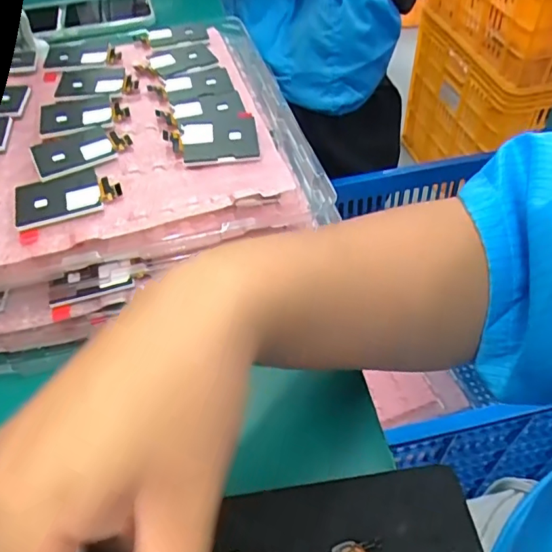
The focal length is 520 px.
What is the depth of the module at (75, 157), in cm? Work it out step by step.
Opposite edges: (34, 165), (129, 136)
Real size ≈ 6.1 cm
Size in pixels = sqrt((129 - 34)^2 + (165 - 136)^2) = 99 px
Distance from the camera = focal length * real size / size in pixels = 520 * 6.1 / 99 = 32.0 cm
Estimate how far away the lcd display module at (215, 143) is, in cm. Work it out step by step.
Opposite edges: (180, 145), (258, 137)
Real size ≈ 4.8 cm
Size in pixels = sqrt((258 - 180)^2 + (145 - 137)^2) = 78 px
Distance from the camera = focal length * real size / size in pixels = 520 * 4.8 / 78 = 32.0 cm
